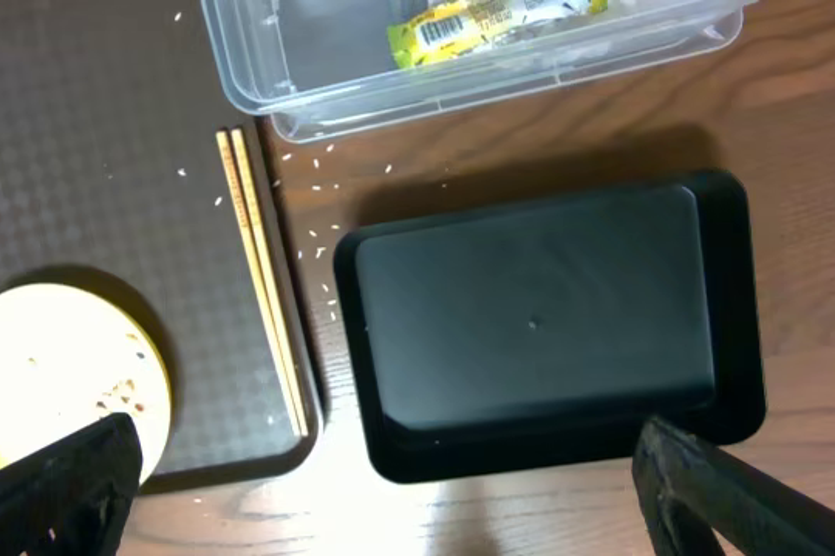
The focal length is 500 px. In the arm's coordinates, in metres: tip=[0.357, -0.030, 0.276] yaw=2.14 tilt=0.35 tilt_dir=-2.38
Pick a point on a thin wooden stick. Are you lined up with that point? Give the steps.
Thin wooden stick: pixel (221, 133)
Where the gripper would land: (409, 289)
Error right in the image ≈ -0.139 m
Error up in the image ≈ 0.115 m
Image right, in the arm's axes = (cos(yaw), sin(yaw)) = (cos(2.14), sin(2.14)) = (-0.539, 0.842)
Image up, in the arm's axes = (-sin(yaw), cos(yaw)) = (-0.842, -0.539)
Move = error right × image right + error up × image up = -0.139 × (-0.539, 0.842) + 0.115 × (-0.842, -0.539) = (-0.022, -0.179) m
New position = tip + move = (0.357, -0.030) + (-0.022, -0.179) = (0.335, -0.209) m
Distance to move = √((-0.022)² + (-0.179)²) = 0.180 m
Lined up (within 0.02 m)? 0.180 ≥ 0.02, so no
